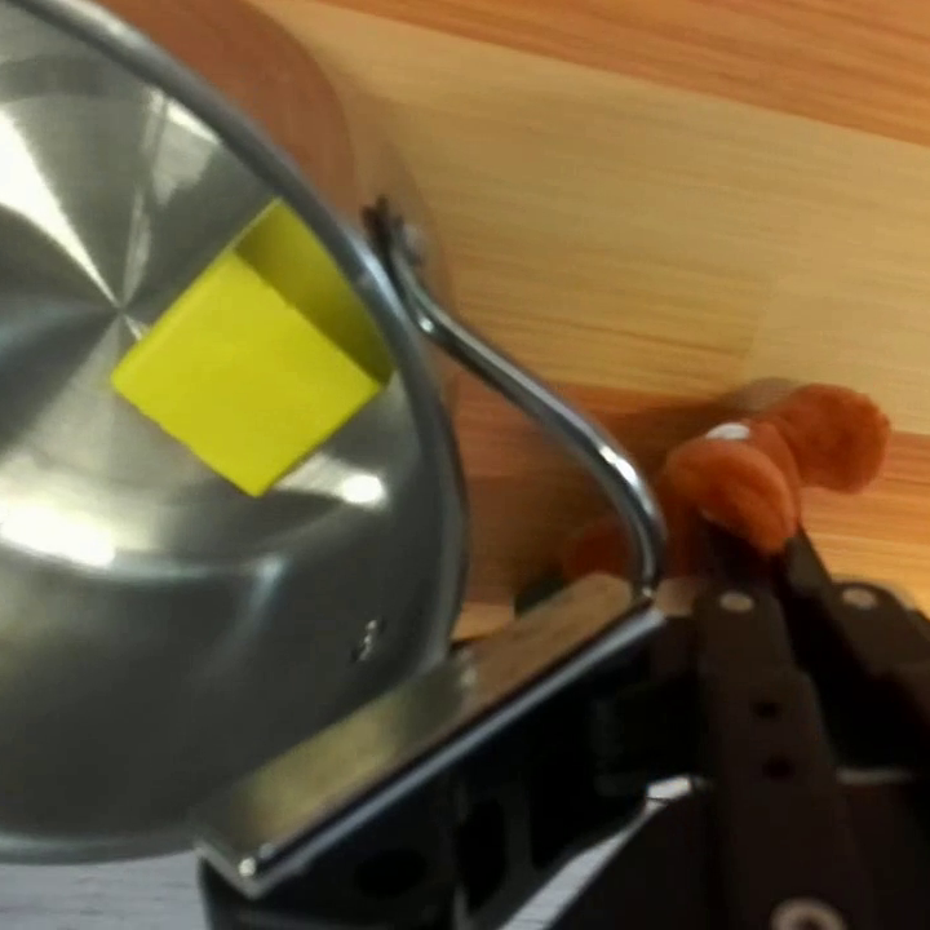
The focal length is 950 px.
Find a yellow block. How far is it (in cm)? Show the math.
Position in the image: (248, 375)
Edge pixels: (190, 287), (334, 431)
Span in pixels = √((334 − 190)² + (431 − 287)²) = 204 px
Actual span ≈ 3.2 cm
Distance from the camera = focal length × actual span / span in pixels = 950 × 3.2 / 204 = 14.9 cm
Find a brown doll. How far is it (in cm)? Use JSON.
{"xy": [739, 492], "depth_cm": 15.4}
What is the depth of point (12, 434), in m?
0.178
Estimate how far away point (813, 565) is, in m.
0.141
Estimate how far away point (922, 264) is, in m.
0.191
